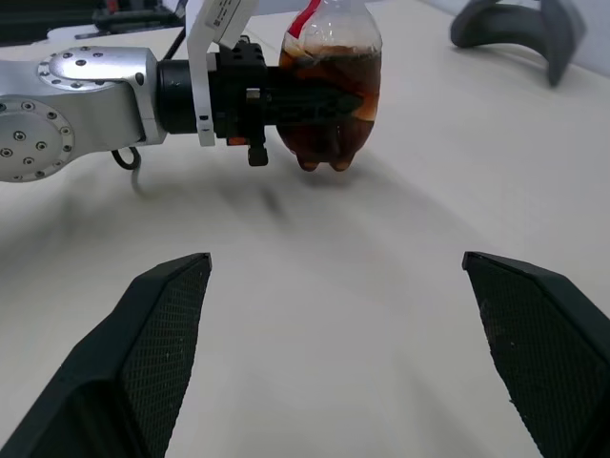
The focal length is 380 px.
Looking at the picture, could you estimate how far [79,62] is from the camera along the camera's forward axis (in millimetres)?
229

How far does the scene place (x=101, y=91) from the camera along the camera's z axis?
0.224 meters

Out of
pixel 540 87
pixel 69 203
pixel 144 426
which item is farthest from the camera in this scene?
pixel 540 87

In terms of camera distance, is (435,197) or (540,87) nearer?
(435,197)

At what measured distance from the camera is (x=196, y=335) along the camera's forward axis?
3.60 inches

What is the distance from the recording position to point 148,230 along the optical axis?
276 millimetres

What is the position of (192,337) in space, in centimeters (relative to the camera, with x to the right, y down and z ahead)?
(-2.6, 2.5, 8.7)

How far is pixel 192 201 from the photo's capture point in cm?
29.7

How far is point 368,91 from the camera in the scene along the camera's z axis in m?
0.266

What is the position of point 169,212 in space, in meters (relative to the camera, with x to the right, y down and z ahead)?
(-0.102, -0.012, 0.289)

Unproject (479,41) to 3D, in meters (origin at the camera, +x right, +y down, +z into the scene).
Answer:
(0.252, -0.266, 0.533)

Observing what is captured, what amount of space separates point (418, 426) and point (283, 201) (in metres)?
0.182

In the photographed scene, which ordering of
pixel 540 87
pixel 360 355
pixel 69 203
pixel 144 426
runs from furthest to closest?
pixel 540 87
pixel 69 203
pixel 360 355
pixel 144 426

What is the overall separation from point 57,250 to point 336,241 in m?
0.196

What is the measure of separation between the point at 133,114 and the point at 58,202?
0.348ft

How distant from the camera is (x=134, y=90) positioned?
0.234m

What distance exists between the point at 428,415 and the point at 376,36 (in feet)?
0.758

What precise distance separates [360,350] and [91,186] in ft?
0.805

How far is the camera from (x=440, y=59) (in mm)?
512

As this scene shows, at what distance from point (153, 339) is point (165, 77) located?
22.7cm

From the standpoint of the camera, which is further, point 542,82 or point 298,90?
point 542,82

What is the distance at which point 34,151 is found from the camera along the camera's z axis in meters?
0.225
